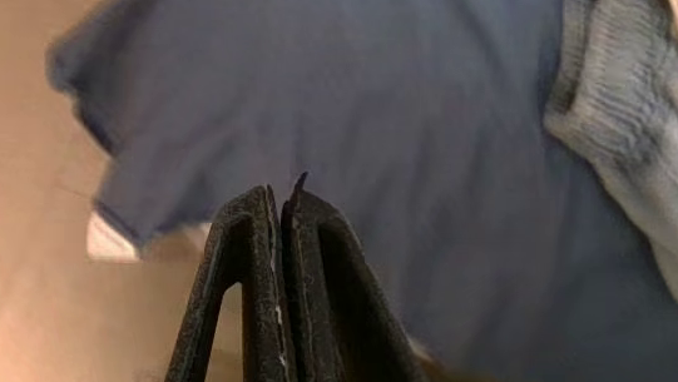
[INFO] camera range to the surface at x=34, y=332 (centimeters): 96.4
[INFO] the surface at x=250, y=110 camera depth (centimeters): 50.9
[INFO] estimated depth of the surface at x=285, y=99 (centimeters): 50.2
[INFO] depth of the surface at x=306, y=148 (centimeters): 51.4
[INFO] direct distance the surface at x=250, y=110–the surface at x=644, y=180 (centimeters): 23.7
